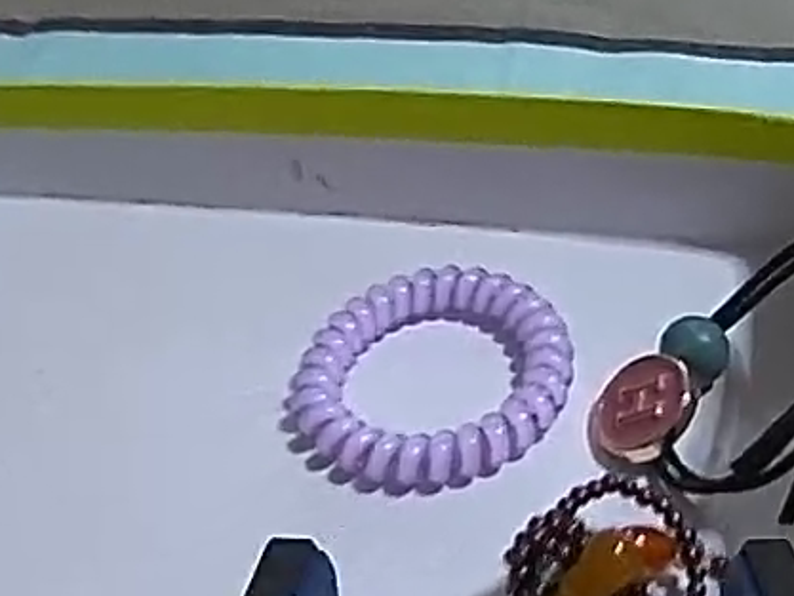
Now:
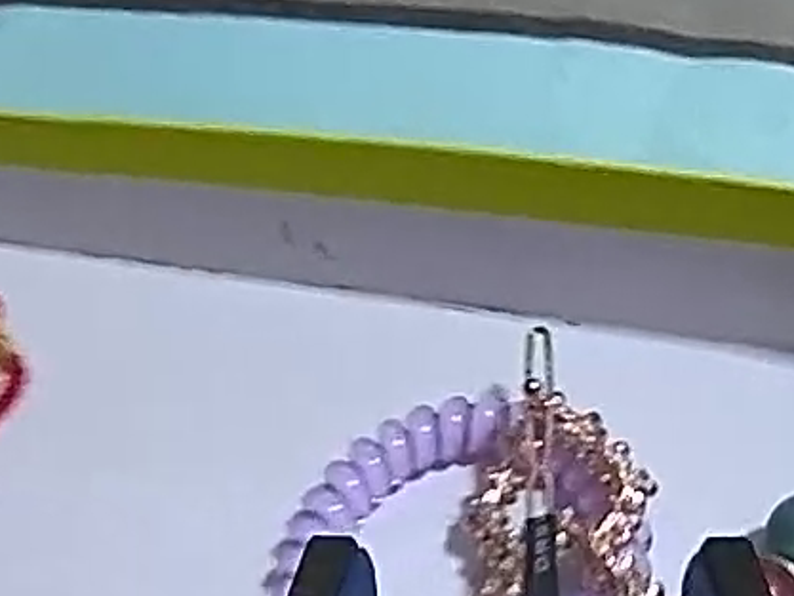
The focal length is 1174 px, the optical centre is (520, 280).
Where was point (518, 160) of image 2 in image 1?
[470, 97]
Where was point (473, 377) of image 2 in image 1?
[439, 258]
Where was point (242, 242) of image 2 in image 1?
[260, 179]
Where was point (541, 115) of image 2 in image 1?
hidden
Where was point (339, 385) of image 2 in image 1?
[330, 274]
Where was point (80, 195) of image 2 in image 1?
[131, 149]
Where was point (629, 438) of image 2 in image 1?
[556, 299]
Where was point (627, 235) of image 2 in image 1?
[551, 151]
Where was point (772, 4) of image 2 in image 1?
[674, 12]
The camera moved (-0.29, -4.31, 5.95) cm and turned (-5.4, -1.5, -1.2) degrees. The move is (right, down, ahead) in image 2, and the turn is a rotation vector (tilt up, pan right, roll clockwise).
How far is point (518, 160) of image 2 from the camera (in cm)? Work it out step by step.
Match in image 1: (470, 97)
Lens distortion: small
With the camera's turn undone = (470, 97) rotated by (5.4, 1.5, 1.2) degrees = (505, -19)
Shift in y = -19 - 160 = -179 px
Pixels from centre = -19 - 280 = -299 px
Depth = (focal length * move down - pixels from centre * move ahead) / shift = (1174 * (-4.31) - (-299) * 5.95) / (-179) = (-5059.94 - (-1779.05)) / (-179) = -3280.89 / (-179) = 18.3 cm
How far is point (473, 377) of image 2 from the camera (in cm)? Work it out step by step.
Match in image 1: (439, 258)
Lens distortion: small
With the camera's turn undone = (439, 258) rotated by (5.4, 1.5, 1.2) degrees = (471, 146)
Shift in y = 146 - 377 = -231 px
Pixels from centre = 146 - 280 = -134 px
Depth = (focal length * move down - pixels from centre * move ahead) / shift = (1174 * (-4.31) - (-134) * 5.95) / (-231) = (-5059.94 - (-797.3)) / (-231) = -4262.64 / (-231) = 18.5 cm
